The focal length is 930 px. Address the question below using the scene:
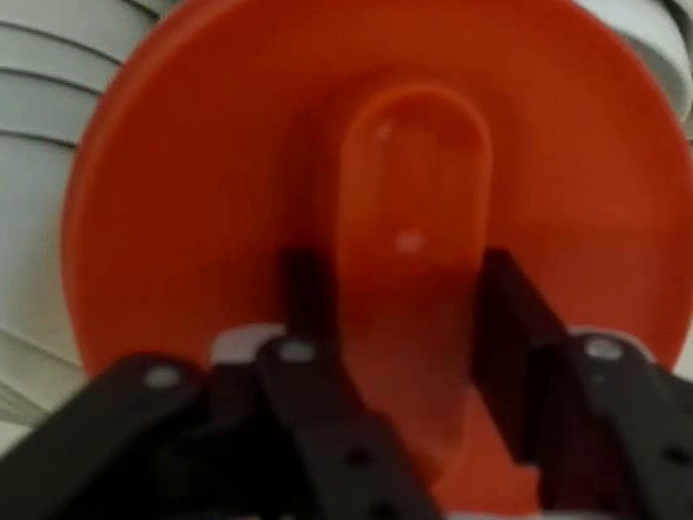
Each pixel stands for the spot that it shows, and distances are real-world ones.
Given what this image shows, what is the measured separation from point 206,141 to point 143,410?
61mm

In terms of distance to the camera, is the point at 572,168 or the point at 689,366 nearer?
the point at 572,168

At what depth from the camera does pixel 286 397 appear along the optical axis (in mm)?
116

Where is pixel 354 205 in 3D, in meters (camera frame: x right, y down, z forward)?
(0.001, -0.009, 0.156)

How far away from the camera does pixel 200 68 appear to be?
15.1 cm

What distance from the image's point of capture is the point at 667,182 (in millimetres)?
180

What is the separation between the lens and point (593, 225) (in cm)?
18.1

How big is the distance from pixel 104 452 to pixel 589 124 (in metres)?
0.108

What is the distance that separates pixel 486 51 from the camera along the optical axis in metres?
0.161

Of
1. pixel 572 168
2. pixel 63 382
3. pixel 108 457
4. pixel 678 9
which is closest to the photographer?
pixel 108 457

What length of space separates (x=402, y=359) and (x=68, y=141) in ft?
0.523

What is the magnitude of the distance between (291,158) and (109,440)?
0.236ft

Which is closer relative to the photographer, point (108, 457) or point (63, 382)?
point (108, 457)

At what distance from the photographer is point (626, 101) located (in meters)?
0.171

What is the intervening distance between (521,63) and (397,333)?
0.169 ft

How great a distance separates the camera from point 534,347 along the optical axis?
0.458 feet

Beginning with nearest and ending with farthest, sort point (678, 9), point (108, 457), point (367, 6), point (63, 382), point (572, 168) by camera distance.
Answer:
point (108, 457)
point (367, 6)
point (572, 168)
point (63, 382)
point (678, 9)

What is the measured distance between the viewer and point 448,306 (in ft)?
0.542

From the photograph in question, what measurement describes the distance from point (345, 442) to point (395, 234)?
6.4 centimetres

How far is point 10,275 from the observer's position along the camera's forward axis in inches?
10.29

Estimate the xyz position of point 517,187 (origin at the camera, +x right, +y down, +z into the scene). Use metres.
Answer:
(0.031, -0.013, 0.175)

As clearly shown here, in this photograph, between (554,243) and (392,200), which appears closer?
(392,200)

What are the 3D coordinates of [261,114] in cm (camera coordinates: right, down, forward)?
(-1.5, -2.5, 15.8)
